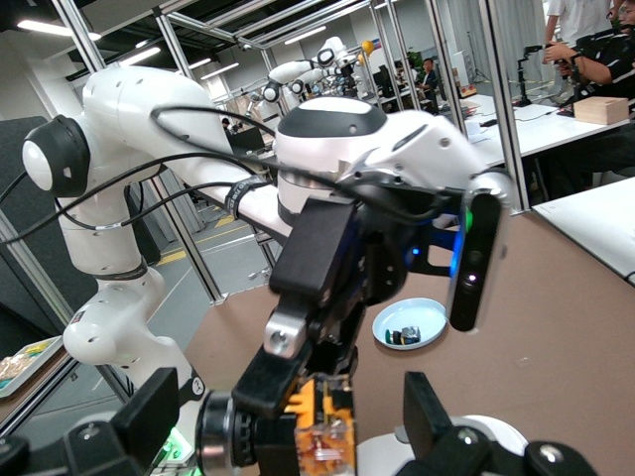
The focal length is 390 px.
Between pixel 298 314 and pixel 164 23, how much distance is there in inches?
59.37

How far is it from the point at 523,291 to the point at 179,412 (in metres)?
0.949

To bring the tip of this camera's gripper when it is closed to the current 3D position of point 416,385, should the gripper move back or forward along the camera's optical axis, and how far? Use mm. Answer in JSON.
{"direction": "back", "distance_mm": 30}

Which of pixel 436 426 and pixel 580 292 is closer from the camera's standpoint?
pixel 436 426

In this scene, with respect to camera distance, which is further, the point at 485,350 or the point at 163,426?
the point at 485,350

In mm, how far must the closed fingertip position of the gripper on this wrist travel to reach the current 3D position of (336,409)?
78

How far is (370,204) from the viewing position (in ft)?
0.838

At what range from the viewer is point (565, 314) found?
809mm

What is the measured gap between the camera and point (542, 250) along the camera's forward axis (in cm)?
104.7

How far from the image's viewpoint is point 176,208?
1.291 meters

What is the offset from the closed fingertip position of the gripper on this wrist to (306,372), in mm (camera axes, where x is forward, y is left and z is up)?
(123, 0, -40)

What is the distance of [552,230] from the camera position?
1.115 metres

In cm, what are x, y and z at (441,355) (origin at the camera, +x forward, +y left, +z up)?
(83.3, -26.3, -25.3)

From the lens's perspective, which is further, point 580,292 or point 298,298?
point 580,292

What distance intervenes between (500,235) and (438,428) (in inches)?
5.85

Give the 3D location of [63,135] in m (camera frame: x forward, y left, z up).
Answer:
(0.485, 0.328, 0.133)

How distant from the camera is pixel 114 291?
27.95 inches

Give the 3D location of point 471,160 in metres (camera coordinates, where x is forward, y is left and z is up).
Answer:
(0.262, -0.104, 0.054)

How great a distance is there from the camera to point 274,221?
359 mm

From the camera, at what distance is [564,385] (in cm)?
66.8

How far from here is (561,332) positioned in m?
0.772

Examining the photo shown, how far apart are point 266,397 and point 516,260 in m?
0.996

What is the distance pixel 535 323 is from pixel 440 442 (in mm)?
843

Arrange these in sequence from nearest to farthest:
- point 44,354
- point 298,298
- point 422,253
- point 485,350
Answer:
point 298,298 → point 422,253 → point 485,350 → point 44,354

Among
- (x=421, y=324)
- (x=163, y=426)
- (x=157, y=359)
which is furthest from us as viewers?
(x=421, y=324)

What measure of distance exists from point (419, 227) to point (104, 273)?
23.99 inches

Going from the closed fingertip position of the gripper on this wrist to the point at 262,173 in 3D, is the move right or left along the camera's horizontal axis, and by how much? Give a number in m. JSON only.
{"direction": "left", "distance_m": 0.052}
